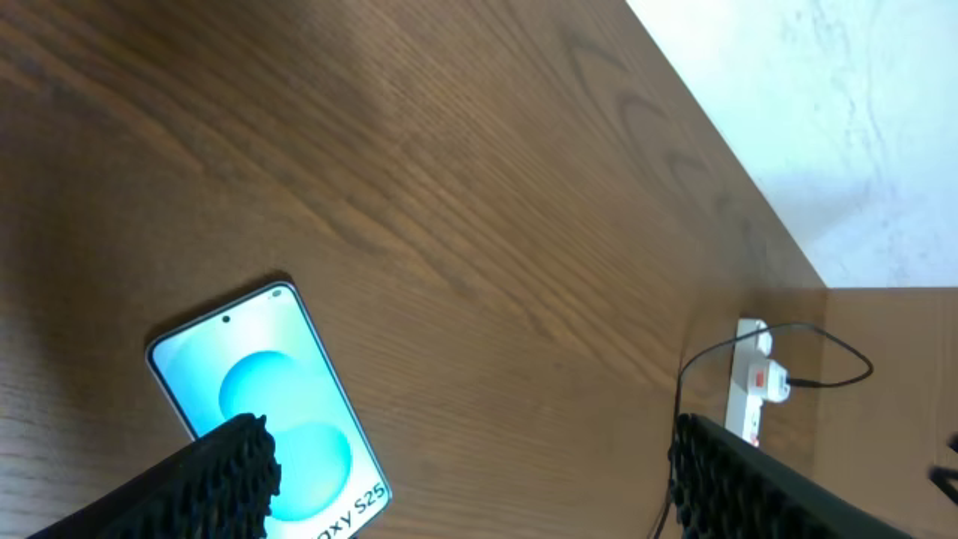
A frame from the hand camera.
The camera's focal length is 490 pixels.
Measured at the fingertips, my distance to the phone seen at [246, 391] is 17.7 cm.
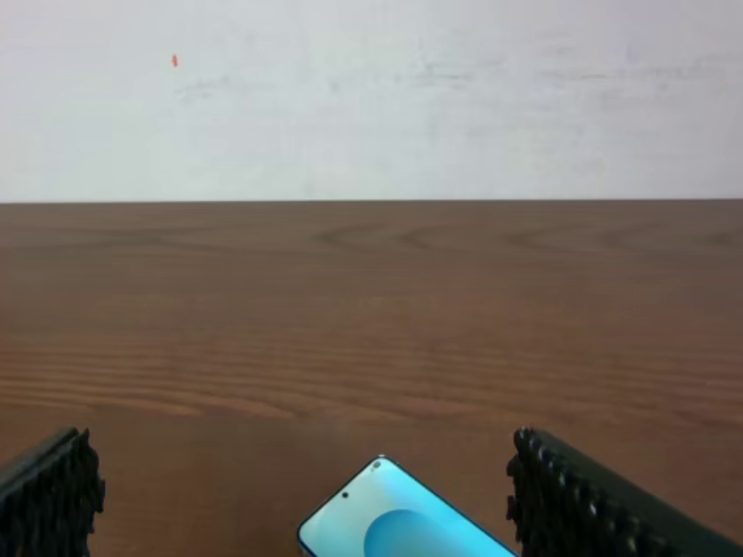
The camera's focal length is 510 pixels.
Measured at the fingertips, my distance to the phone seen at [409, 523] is 18.2 cm.
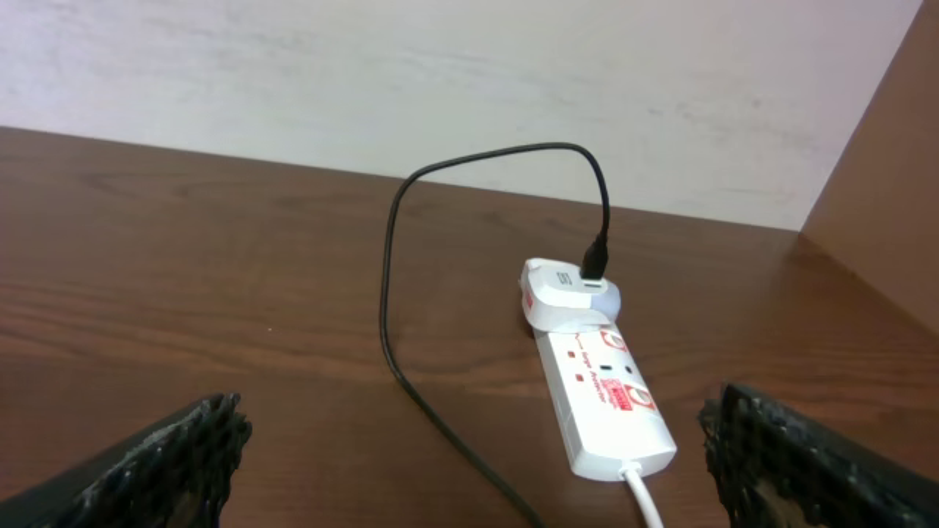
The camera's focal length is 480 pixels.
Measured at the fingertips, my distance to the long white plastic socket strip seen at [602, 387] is 22.9 cm.
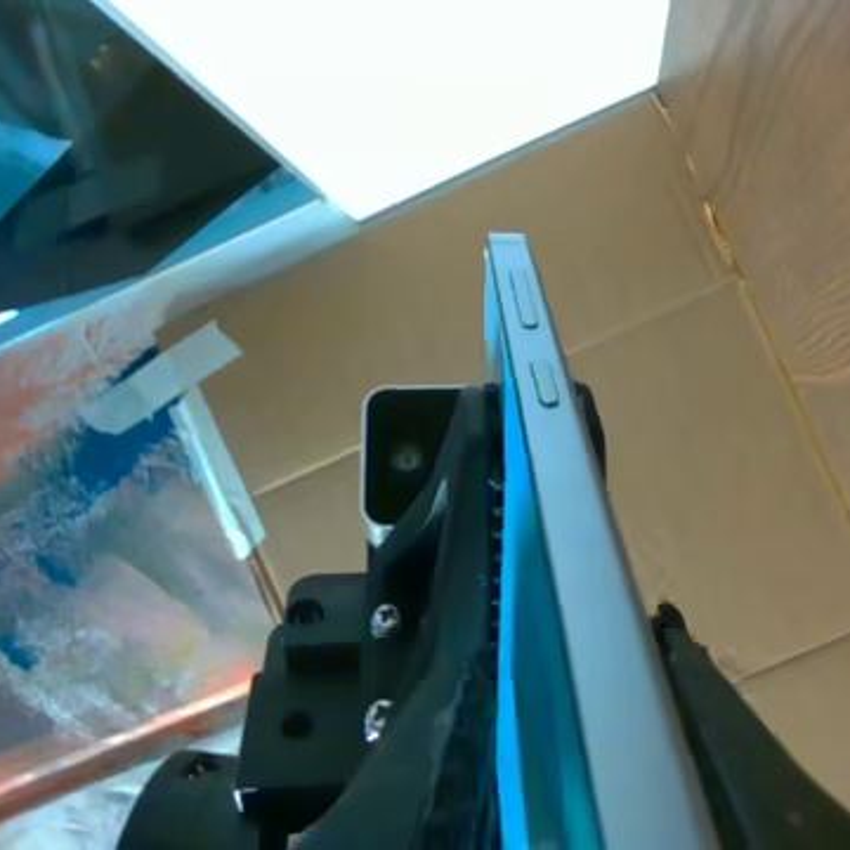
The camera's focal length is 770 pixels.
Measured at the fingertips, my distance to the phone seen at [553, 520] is 2.3 cm.
